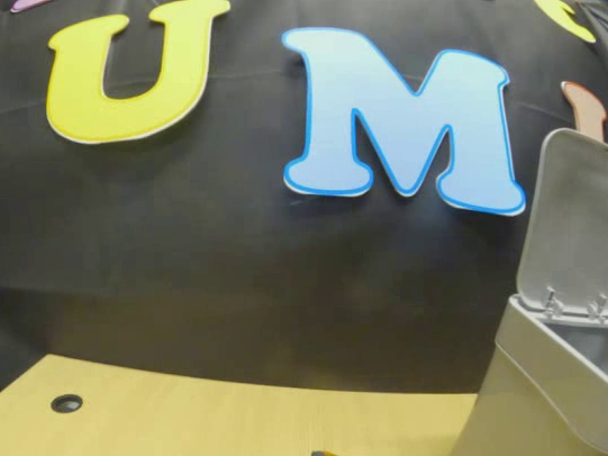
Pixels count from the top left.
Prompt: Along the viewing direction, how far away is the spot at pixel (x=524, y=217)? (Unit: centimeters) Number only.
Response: 57.3

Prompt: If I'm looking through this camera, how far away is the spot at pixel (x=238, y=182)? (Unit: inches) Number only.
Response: 22.2

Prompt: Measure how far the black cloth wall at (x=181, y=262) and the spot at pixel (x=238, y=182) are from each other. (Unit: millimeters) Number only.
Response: 182

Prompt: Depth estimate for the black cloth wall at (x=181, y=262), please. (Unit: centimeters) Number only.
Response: 58.0

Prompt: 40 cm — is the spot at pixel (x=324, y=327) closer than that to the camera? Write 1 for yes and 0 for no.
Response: 0

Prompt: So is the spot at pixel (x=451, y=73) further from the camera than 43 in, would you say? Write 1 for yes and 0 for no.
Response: 0

